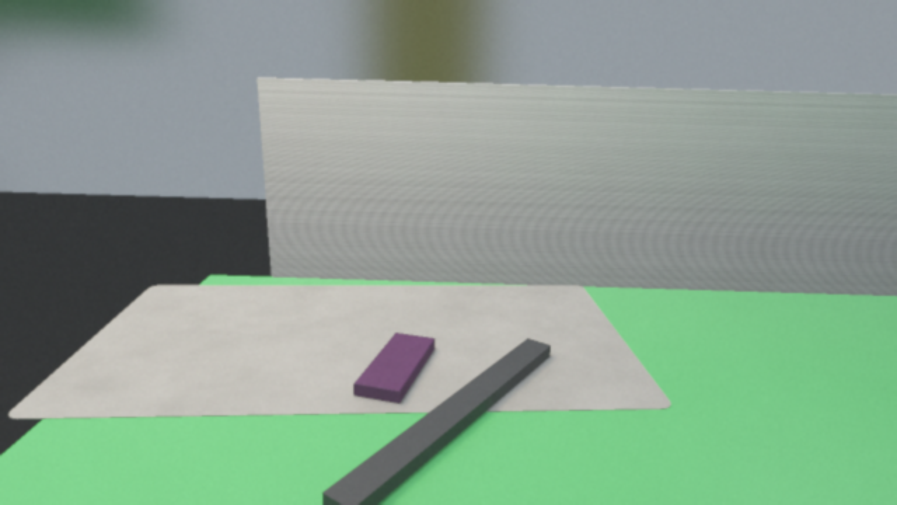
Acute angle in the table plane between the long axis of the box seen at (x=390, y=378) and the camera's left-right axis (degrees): 75
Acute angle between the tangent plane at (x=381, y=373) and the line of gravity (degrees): 90
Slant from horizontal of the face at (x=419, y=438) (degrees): 0
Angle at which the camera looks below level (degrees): 18
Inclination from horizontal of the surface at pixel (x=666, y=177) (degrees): 90
